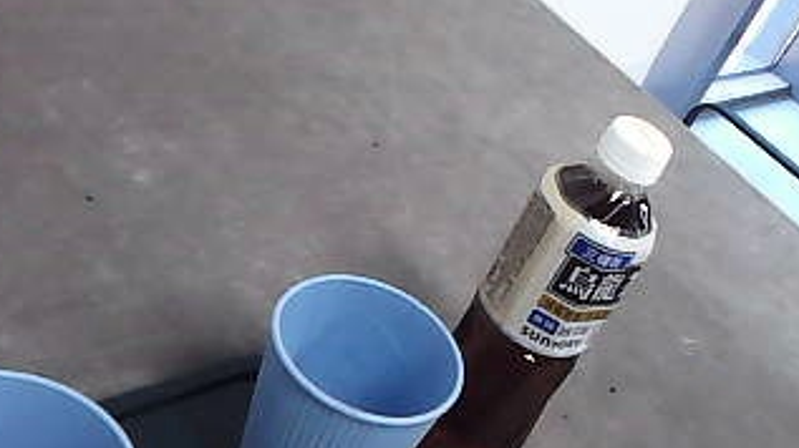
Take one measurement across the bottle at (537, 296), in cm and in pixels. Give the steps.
Physical span ≈ 5.6 cm
Endpoints: (491, 269), (596, 330)
Span in the image = √((596 - 491)² + (330 - 269)²) = 121 px
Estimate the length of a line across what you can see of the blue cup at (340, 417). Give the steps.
Physical span ≈ 7.0 cm
Endpoints: (255, 397), (419, 437)
Span in the image = √((419 - 255)² + (437 - 397)²) = 169 px
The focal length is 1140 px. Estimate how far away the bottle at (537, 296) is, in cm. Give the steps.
Depth = focal length × physical span / span in the image = 1140 × 5.6 / 121 = 52.8 cm
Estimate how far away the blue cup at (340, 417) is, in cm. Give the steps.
Depth = focal length × physical span / span in the image = 1140 × 7.0 / 169 = 47.2 cm
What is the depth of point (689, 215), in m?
0.942
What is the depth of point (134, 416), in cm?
52.8
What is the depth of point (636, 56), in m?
1.694
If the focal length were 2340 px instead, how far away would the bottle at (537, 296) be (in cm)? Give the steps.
Depth = focal length × physical span / span in the image = 2340 × 5.6 / 121 = 108.3 cm
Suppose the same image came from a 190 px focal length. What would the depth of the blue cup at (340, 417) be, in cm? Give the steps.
Depth = focal length × physical span / span in the image = 190 × 7.0 / 169 = 7.9 cm
